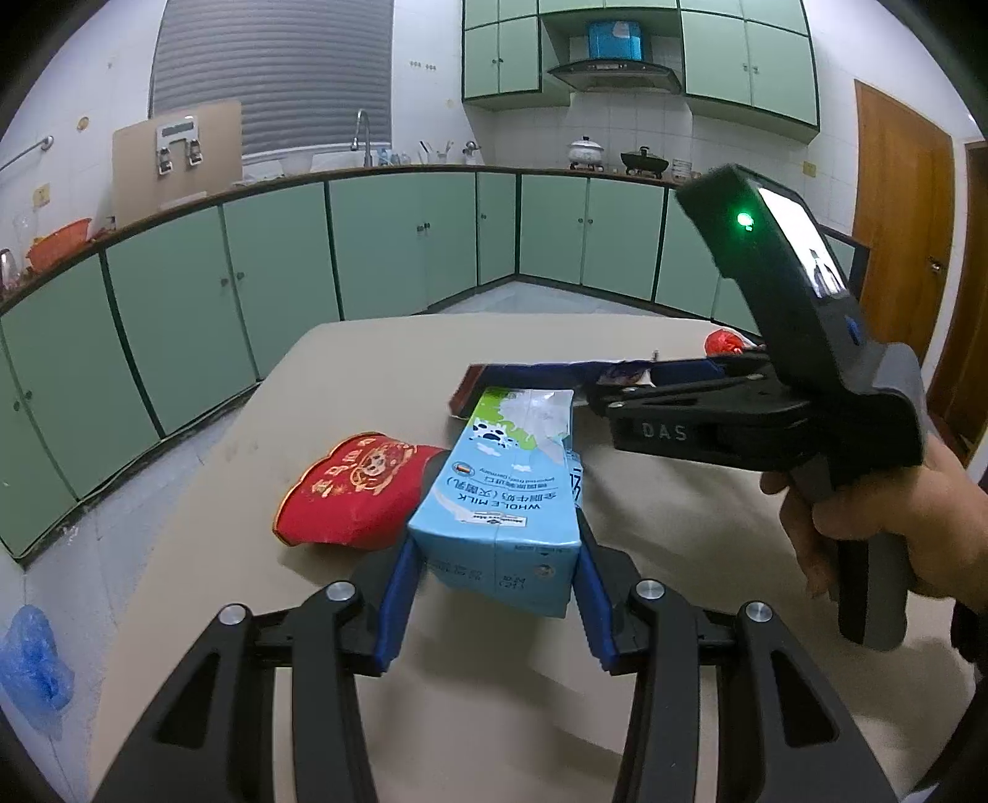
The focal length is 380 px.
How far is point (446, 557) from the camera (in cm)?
10.5
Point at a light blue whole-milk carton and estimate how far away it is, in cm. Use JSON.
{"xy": [495, 528], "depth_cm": 10.5}
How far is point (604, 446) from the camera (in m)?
0.240
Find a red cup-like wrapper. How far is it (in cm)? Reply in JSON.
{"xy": [722, 341], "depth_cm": 30.5}
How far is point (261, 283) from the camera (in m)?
1.085
